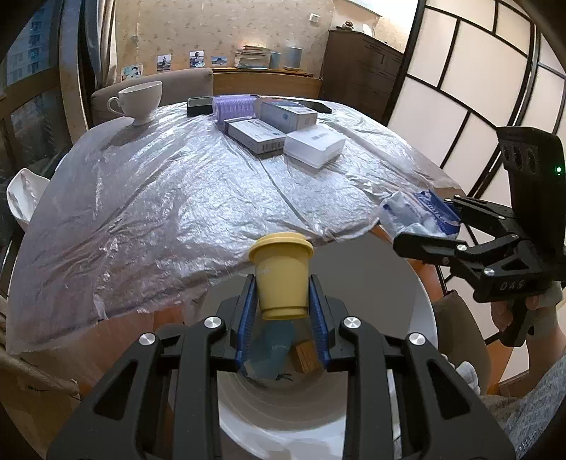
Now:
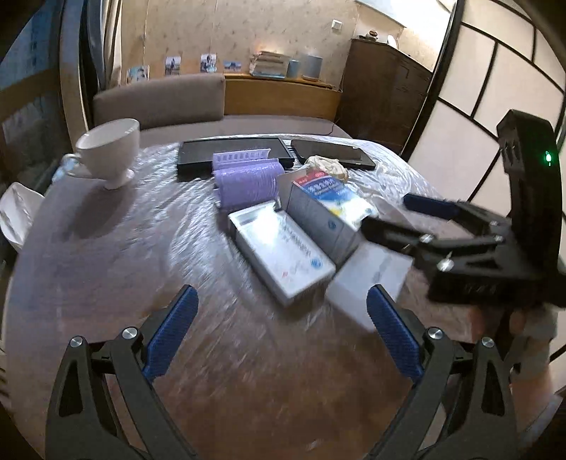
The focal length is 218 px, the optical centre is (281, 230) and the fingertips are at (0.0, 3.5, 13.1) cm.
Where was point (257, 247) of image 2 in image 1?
[240, 128]
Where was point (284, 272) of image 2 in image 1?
[256, 135]
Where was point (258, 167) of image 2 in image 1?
[242, 99]
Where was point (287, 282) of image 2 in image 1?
[257, 138]
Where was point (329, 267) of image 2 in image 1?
[284, 135]
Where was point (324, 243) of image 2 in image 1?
[282, 129]
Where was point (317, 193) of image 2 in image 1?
[276, 104]
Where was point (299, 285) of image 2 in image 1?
[265, 139]
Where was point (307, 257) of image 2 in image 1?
[270, 131]
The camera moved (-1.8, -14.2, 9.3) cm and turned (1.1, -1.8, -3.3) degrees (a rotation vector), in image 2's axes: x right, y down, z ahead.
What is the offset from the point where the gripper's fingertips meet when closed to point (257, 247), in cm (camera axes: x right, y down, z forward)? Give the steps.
In image 1: (240, 128)
Lens distortion: too large to triangulate
Depth by eye ≈ 16.7 cm
Right of the camera = (x - centre x) * depth / focal length = (257 - 281) * 16.7 / 218 = -1.8 cm
Down from the camera = (y - centre y) * depth / focal length = (247 - 230) * 16.7 / 218 = 1.3 cm
From the fingertips = (right, down, depth) - fingertips = (-1.8, 1.3, 16.7) - (0.0, 3.5, 13.1) = (-1.8, -2.2, 3.6) cm
Between the fingers? no
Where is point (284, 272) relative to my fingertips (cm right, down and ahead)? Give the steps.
In image 1: (256, 135)
Lens distortion: too large to triangulate
Depth by eye ≈ 15.5 cm
Right of the camera = (x - centre x) * depth / focal length = (284 - 281) * 15.5 / 218 = 0.2 cm
Down from the camera = (y - centre y) * depth / focal length = (272 - 230) * 15.5 / 218 = 3.0 cm
From the fingertips = (right, down, depth) - fingertips = (0.2, 3.0, 15.5) - (0.0, 3.5, 13.1) = (0.2, -0.5, 2.4) cm
Between the fingers? no
